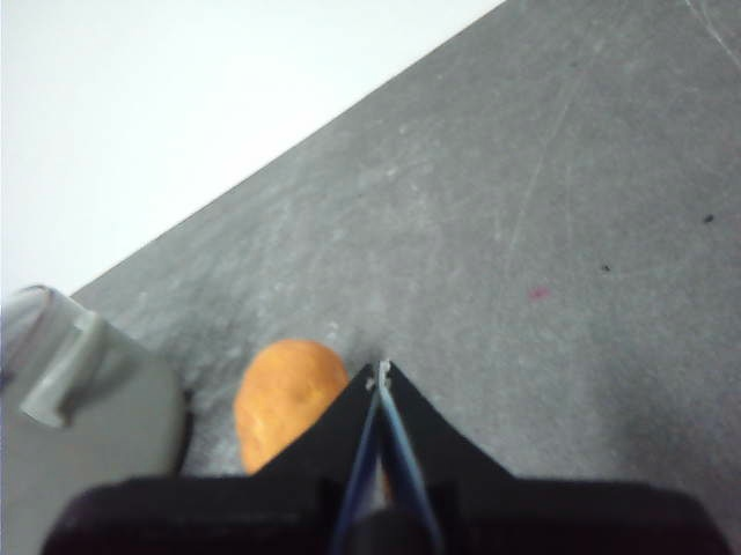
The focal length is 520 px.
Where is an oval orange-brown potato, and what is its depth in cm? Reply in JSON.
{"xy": [294, 378], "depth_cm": 28.0}
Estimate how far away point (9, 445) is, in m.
0.280
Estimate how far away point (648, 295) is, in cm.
25.2
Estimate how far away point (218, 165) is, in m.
0.831
